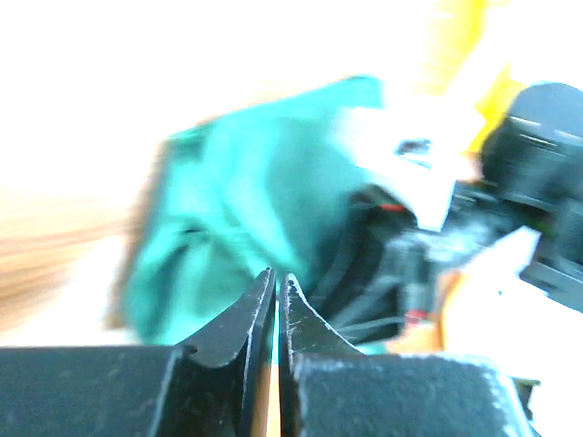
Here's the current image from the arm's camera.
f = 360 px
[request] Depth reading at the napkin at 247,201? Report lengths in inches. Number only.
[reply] 9.0
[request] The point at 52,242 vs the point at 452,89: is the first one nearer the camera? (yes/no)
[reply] Yes.
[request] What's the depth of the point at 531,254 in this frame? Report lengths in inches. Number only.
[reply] 9.5
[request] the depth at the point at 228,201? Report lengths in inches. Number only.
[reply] 8.6
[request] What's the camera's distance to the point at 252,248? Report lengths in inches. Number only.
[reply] 9.3
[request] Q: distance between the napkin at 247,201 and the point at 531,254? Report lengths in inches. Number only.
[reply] 7.7
